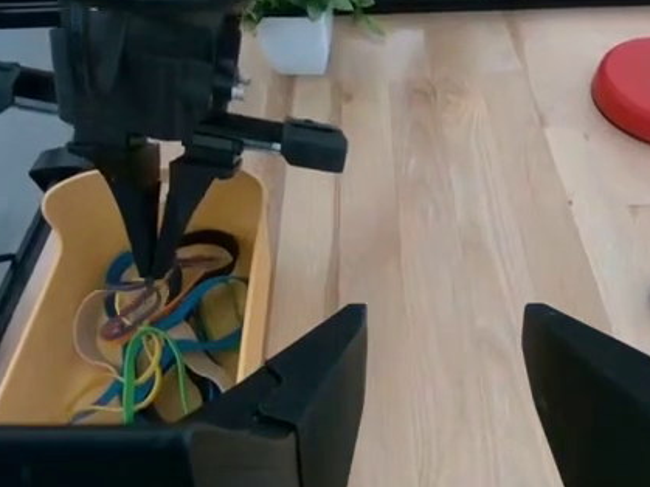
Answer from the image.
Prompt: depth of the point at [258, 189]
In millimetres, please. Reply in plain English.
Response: About 326 millimeters from the camera.

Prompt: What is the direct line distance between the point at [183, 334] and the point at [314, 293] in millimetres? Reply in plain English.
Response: Straight line: 90 millimeters.

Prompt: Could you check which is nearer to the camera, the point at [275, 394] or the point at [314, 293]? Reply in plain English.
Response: I'd say the point at [275, 394].

